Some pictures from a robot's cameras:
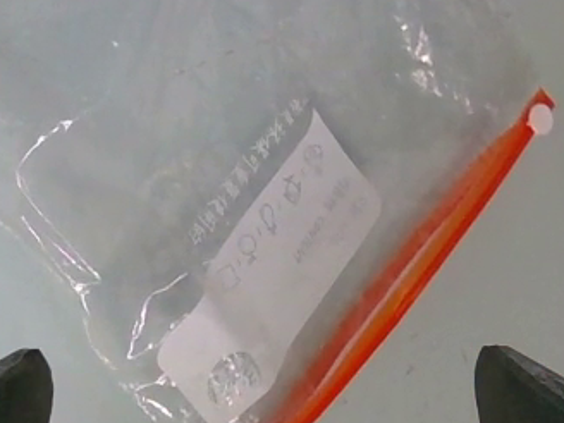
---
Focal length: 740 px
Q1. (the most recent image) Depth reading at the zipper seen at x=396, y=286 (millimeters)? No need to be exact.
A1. 364 mm

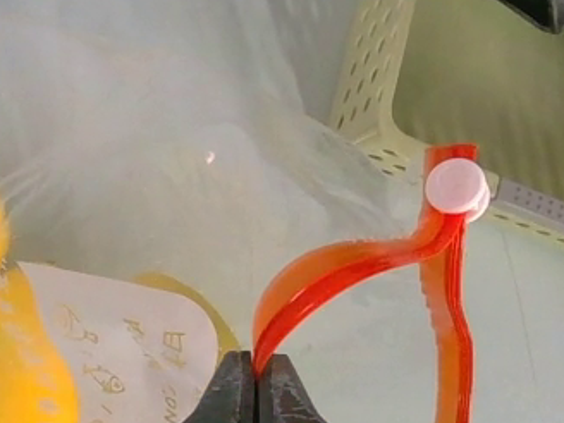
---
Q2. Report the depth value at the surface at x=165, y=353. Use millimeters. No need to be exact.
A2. 289 mm

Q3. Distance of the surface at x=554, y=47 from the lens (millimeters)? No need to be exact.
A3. 461 mm

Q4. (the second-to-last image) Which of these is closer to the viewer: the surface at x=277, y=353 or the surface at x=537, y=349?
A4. the surface at x=277, y=353

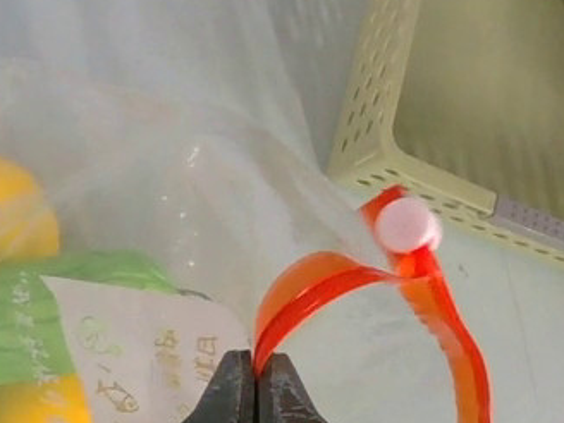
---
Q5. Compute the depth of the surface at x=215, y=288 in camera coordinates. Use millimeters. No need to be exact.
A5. 375 mm

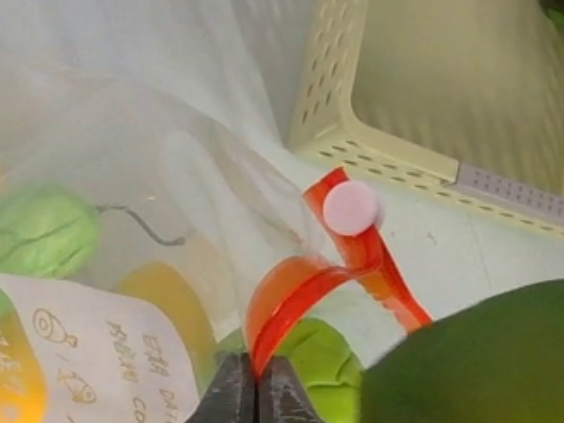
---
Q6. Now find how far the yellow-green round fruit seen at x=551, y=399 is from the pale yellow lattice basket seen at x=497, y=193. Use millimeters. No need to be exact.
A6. 235 mm

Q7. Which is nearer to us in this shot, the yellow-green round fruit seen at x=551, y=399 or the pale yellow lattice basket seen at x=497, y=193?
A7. the yellow-green round fruit

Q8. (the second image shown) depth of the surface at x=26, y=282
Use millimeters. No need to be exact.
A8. 279 mm

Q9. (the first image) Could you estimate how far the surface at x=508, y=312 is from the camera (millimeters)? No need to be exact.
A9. 408 mm

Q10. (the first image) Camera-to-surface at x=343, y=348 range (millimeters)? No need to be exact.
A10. 349 mm

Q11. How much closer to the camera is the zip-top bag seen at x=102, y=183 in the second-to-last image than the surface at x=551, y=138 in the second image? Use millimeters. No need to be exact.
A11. 87 mm

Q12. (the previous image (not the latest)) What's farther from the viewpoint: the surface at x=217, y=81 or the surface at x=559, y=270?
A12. the surface at x=559, y=270

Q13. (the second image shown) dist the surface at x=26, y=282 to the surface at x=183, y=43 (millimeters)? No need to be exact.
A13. 155 mm

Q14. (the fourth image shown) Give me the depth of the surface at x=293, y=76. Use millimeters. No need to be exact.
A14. 415 mm

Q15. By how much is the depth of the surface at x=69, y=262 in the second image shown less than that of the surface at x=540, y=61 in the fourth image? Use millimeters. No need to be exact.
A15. 141 mm

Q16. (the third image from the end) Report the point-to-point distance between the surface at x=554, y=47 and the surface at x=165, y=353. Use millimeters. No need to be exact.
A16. 313 mm

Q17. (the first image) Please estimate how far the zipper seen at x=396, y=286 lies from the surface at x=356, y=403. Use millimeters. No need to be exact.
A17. 60 mm

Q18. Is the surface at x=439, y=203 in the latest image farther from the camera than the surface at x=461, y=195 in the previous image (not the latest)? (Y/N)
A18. Y

